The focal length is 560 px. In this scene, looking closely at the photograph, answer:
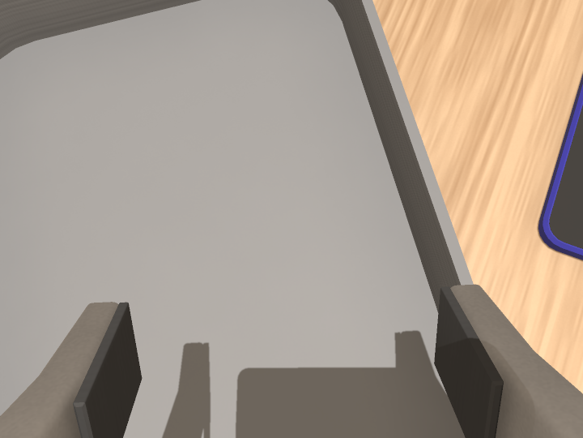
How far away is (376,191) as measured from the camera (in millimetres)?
242

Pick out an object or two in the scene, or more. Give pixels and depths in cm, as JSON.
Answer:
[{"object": "tray", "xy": [225, 213], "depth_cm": 24.3}]

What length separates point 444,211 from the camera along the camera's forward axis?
0.630 feet

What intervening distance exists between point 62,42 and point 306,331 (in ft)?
0.607

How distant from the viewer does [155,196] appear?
0.247 meters

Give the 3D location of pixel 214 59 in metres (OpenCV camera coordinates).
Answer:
(-0.037, -0.076, 0.267)

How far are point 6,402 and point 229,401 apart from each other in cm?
9.0

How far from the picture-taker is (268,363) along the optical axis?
222 mm

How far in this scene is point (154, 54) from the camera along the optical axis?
0.884 ft

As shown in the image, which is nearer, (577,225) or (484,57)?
(577,225)

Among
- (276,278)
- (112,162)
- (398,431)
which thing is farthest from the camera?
(112,162)

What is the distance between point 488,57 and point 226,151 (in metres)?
0.131

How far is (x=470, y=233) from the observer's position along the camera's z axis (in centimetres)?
23.7

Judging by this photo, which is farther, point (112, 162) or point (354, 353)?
point (112, 162)

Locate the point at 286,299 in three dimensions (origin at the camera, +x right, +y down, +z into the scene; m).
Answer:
(-0.002, 0.033, 0.230)

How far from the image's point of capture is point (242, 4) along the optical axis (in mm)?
275

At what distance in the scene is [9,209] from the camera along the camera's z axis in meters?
0.249
